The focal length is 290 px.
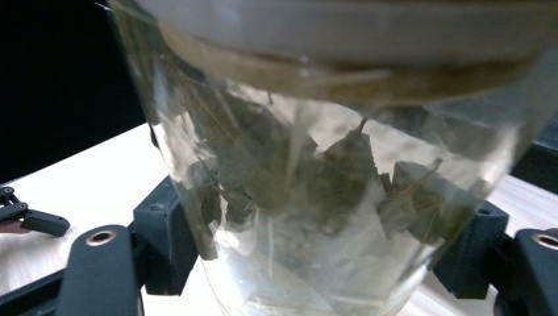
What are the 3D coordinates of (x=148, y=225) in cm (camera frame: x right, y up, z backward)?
(-3.1, -1.6, -6.9)

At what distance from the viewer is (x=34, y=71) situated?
87.6cm

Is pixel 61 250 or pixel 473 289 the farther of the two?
pixel 61 250

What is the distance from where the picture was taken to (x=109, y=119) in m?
1.107

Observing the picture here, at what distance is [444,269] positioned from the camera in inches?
3.04

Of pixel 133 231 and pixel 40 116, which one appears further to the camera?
pixel 40 116

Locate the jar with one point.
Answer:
(316, 165)

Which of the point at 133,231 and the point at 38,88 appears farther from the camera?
the point at 38,88

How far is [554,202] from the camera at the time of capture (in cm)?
34.5

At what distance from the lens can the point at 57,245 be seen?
31.5cm

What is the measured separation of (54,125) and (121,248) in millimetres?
1207

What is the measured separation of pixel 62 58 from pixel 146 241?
1.113 m

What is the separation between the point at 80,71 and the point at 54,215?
84.6cm

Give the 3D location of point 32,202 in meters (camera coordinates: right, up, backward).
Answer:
(-0.311, -0.056, -0.358)

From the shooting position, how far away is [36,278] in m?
0.288

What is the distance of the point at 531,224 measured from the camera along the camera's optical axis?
0.322 metres

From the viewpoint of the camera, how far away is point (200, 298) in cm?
26.8

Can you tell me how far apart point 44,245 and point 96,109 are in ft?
2.929
